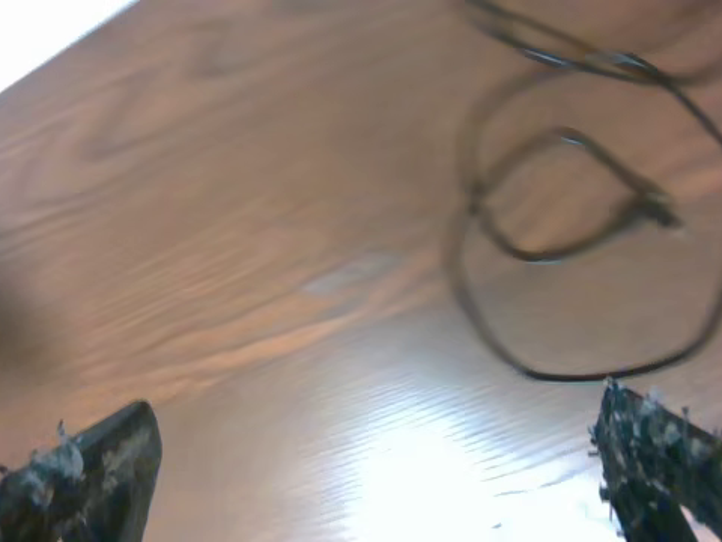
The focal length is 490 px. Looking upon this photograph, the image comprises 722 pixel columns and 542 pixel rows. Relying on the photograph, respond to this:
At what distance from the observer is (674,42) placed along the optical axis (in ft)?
1.082

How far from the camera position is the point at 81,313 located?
47.9 centimetres

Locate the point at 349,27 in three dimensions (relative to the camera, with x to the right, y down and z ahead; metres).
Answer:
(-0.009, -0.195, 0.389)

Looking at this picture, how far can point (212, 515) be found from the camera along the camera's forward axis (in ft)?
1.493

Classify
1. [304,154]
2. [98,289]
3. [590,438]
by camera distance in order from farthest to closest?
[98,289] → [304,154] → [590,438]

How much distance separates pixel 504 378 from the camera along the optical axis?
14.78 inches

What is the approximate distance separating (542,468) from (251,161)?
34.1 cm

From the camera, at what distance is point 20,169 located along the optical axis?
0.487 meters

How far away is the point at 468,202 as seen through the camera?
0.374 meters

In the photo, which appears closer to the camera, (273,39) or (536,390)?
(536,390)

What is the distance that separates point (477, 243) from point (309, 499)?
10.39 inches

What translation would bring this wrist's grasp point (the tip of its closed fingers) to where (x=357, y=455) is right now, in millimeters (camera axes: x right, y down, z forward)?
(-3, 121, 317)

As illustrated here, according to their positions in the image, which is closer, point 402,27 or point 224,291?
point 402,27

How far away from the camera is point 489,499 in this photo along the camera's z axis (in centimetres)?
38.5

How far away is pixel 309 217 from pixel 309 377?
13.6 cm

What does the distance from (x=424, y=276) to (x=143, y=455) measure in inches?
12.26

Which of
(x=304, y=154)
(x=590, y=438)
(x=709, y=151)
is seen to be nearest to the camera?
(x=709, y=151)

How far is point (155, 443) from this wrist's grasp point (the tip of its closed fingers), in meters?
0.041

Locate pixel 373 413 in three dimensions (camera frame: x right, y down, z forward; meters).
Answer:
(0.011, 0.118, 0.406)

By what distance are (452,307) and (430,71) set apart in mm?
184

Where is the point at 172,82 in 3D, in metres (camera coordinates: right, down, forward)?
(-0.169, -0.169, 0.435)

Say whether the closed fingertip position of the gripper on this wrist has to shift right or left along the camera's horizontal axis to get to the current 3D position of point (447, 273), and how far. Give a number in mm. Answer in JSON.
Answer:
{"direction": "right", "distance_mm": 67}

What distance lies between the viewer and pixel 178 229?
443mm

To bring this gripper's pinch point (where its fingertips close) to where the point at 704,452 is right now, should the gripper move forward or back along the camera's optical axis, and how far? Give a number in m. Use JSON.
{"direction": "back", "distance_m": 0.026}

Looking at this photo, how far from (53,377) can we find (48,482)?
514mm

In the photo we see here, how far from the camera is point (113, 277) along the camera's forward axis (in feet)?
1.530

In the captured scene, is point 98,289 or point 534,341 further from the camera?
point 98,289
